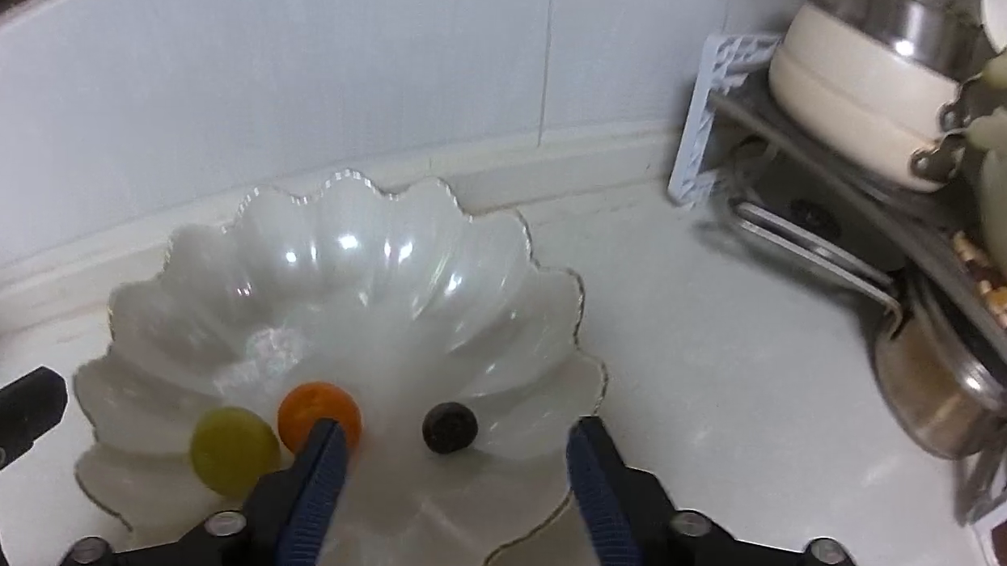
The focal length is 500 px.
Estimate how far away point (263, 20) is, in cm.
26.7
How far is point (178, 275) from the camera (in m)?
0.292
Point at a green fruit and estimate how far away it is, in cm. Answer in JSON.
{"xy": [232, 450], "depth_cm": 21.9}
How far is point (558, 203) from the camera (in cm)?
42.8
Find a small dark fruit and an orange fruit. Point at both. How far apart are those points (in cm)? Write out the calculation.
Small dark fruit: at (448, 426), depth ≈ 24.9 cm
Orange fruit: at (315, 404), depth ≈ 24.2 cm
Difference in the image plane ≈ 6.9 cm
Depth difference = 24.9 - 24.2 = 0.7 cm
Distance = √(difference in the image plane² + depth difference²) = √(6.9² + 0.7²) = 6.9 cm
